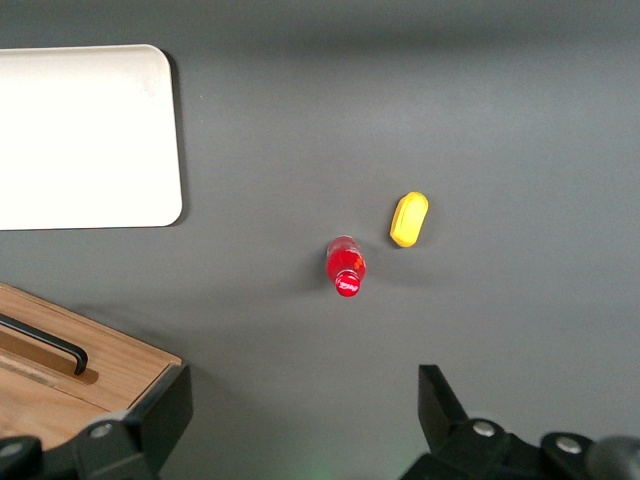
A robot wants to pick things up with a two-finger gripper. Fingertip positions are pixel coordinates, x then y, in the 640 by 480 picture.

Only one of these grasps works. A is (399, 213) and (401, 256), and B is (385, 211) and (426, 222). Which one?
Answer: B

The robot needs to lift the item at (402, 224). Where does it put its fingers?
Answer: [[383, 232], [430, 203]]

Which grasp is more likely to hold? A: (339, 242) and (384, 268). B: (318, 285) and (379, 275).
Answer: B

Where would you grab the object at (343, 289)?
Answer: [[325, 276], [368, 265]]

